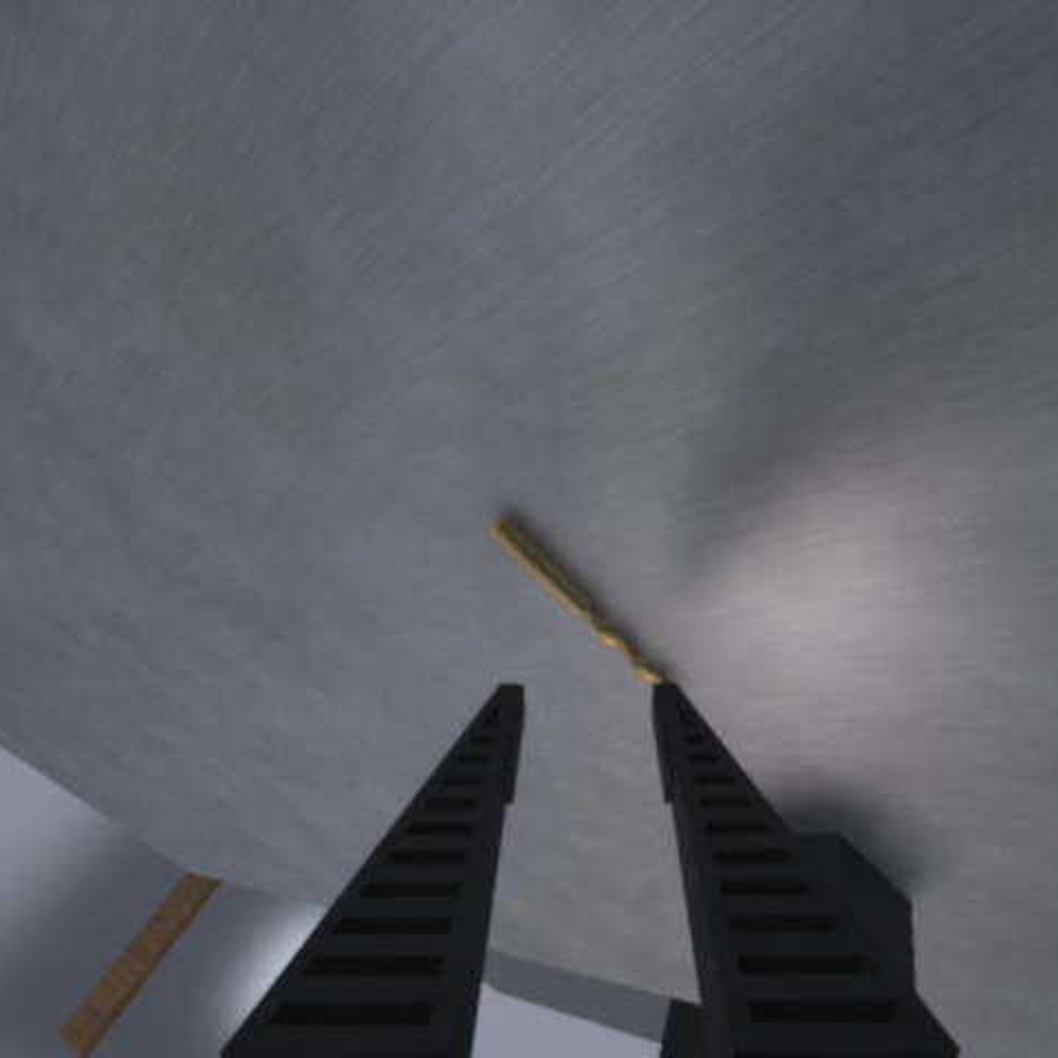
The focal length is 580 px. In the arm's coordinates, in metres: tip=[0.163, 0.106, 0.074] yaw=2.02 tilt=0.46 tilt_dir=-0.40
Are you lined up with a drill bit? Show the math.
Drill bit: at (569, 596)
Where the gripper would land: (624, 613)
Offset right in the picture ≈ -0.015 m
Offset up in the picture ≈ 0.007 m
Picture right, in the arm's axes = (cos(yaw), sin(yaw)) = (cos(2.02), sin(2.02)) = (-0.434, 0.901)
Picture up, in the arm's axes = (-sin(yaw), cos(yaw)) = (-0.901, -0.434)
Move = offset right × picture right + offset up × picture up = -0.015 × (-0.434, 0.901) + 0.007 × (-0.901, -0.434) = (0.000, -0.017) m
New position = tip + move = (0.163, 0.106) + (0.000, -0.017) = (0.163, 0.089) m
Length of the move = √(0.000² + (-0.017)²) = 0.017 m
Lined up (within 0.02 m)? 0.017 < 0.02, so yes
